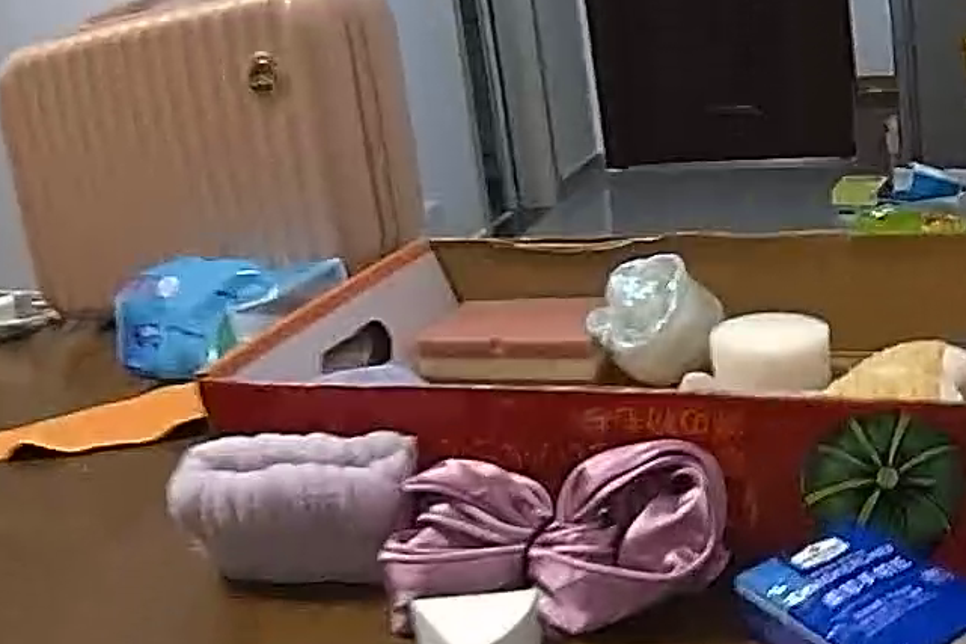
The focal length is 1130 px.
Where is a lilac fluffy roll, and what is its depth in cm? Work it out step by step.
Location: (288, 501)
Edges: (291, 434), (293, 587)
Apparent size = sqrt((293 - 291)^2 + (587 - 434)^2) = 153 px
Actual size ≈ 6.0 cm
Distance = focal length * actual size / apparent size = 1130 * 6.0 / 153 = 44.3 cm
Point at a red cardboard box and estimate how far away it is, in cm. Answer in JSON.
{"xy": [612, 418], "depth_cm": 39.6}
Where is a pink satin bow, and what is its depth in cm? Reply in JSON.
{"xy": [567, 531], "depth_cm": 37.8}
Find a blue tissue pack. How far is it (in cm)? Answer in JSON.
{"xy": [876, 614], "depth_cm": 32.0}
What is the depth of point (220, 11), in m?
0.712
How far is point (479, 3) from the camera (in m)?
3.845
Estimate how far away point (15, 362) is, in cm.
82.4
